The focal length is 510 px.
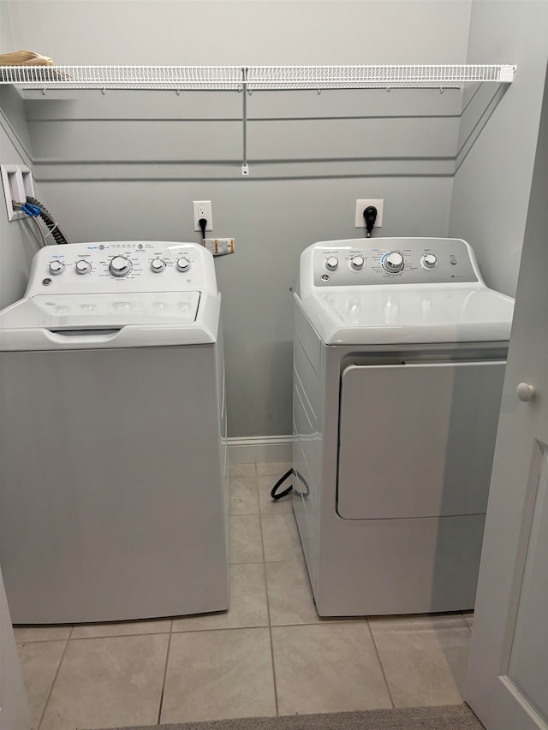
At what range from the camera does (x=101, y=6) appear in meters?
1.86

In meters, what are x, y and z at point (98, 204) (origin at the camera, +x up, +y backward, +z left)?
(0.66, -2.06, 0.71)

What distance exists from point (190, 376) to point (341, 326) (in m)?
0.42

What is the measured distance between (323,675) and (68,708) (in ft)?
2.23

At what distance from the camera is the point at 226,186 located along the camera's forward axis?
209cm

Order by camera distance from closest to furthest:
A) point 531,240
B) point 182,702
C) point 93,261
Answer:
point 531,240, point 182,702, point 93,261

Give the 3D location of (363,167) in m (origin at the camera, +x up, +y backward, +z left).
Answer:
(0.82, -2.11, -0.37)

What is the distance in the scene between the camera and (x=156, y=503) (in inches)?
57.6

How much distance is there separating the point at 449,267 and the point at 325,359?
2.70 feet

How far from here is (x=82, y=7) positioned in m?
1.86

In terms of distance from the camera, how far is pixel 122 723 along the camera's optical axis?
1.28 m

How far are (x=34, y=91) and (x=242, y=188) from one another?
854mm

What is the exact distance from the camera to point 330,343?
4.21 ft

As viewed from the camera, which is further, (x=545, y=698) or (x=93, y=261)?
(x=93, y=261)

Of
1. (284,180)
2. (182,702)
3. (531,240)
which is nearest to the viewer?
(531,240)

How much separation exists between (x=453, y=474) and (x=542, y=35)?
4.32 feet

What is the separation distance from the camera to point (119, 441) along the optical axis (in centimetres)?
139

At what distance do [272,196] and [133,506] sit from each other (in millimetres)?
1356

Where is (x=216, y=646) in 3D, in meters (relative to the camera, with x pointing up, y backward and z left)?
(-0.84, -1.50, 0.17)

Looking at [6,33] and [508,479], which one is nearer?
[508,479]

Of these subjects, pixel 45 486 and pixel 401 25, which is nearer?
pixel 45 486

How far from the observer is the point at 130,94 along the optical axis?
1948 mm

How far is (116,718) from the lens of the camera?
1294mm
